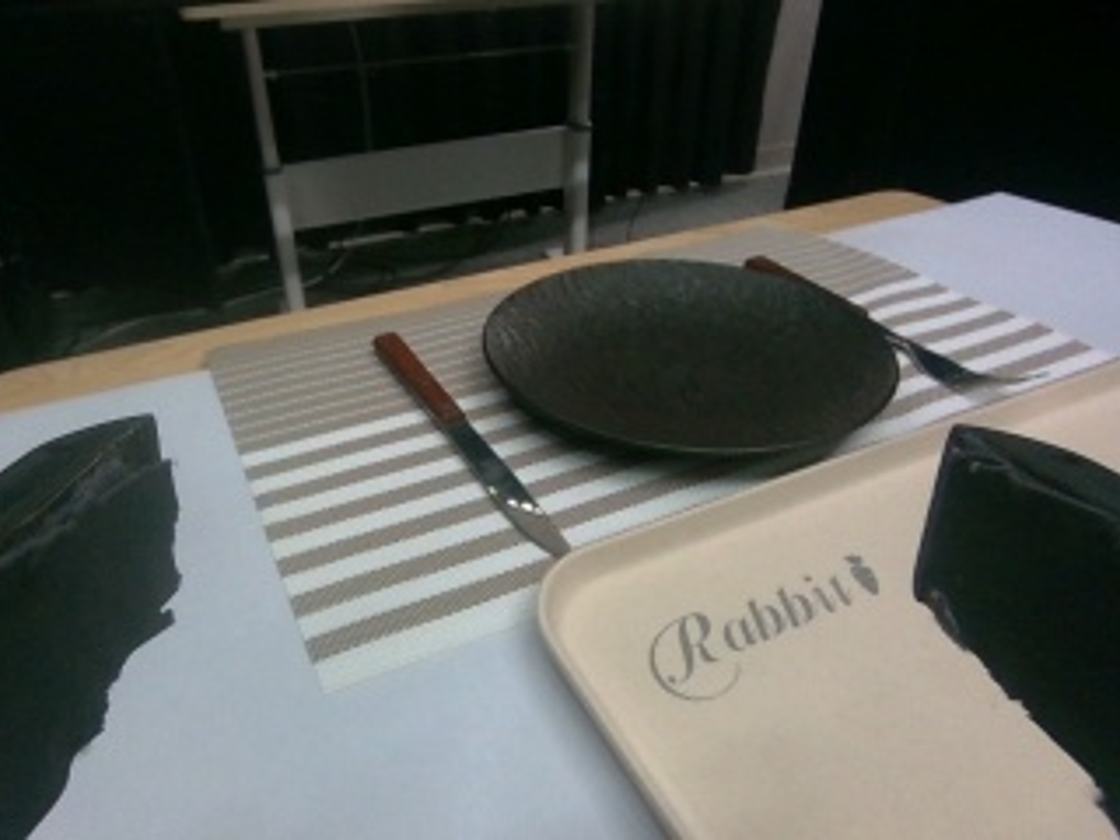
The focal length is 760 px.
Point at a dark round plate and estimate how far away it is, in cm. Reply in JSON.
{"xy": [666, 355], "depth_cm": 41.1}
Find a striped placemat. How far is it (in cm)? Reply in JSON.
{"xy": [414, 572], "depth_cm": 29.3}
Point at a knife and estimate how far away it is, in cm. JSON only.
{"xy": [512, 498], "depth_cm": 32.6}
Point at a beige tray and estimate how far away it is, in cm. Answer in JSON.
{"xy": [824, 726], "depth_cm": 23.0}
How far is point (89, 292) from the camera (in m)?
1.957
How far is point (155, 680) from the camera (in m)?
0.255
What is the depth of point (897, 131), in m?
1.310
